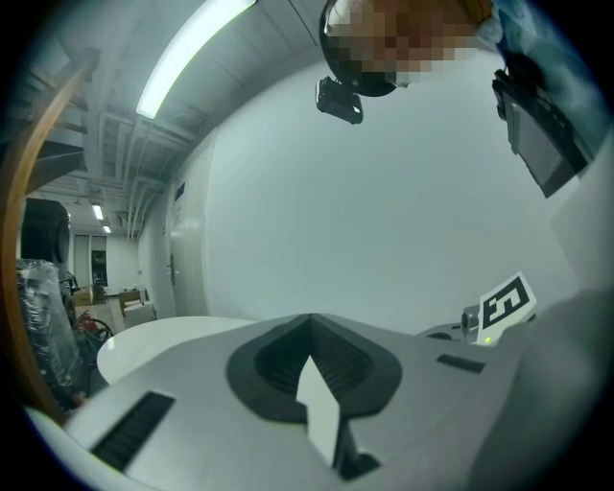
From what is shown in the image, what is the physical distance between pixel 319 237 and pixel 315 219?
5.9 cm

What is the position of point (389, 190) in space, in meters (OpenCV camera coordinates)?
(0.226, -0.149, 0.351)

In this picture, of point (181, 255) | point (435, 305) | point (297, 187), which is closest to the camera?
point (435, 305)

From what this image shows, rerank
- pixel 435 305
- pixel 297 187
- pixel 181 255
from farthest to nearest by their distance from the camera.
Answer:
pixel 181 255, pixel 297 187, pixel 435 305

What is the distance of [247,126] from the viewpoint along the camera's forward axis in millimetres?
564

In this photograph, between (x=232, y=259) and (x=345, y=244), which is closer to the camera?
(x=345, y=244)

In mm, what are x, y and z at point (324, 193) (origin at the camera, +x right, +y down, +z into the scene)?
(54, -158, 427)

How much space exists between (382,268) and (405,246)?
3.31 inches

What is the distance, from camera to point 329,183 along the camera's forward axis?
419mm

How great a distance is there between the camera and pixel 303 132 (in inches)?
17.45

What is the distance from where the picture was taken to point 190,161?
0.84 m

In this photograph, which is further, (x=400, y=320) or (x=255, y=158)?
(x=255, y=158)

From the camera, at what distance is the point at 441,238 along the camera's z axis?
299mm

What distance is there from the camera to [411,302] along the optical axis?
1.076 ft

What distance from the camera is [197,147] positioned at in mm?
803

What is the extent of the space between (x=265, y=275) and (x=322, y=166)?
43.7cm

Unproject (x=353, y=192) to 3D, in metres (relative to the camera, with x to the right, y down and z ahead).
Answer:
(0.133, -0.151, 0.393)

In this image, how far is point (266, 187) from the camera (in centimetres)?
51.9

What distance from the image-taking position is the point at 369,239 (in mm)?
381

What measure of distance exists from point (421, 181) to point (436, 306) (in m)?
0.34

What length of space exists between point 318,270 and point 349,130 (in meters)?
0.46

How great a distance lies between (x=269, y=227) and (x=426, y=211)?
19.64 inches
